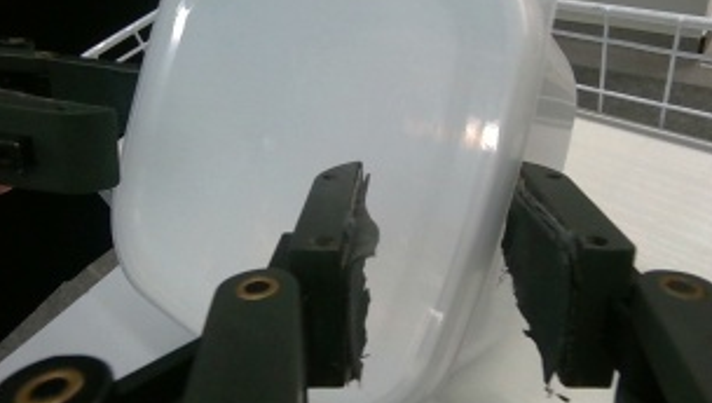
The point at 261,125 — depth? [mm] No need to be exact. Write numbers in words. one hundred forty-nine millimetres
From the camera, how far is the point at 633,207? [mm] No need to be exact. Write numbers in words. one hundred eighty millimetres
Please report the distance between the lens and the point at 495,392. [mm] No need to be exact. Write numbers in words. one hundred fifty millimetres
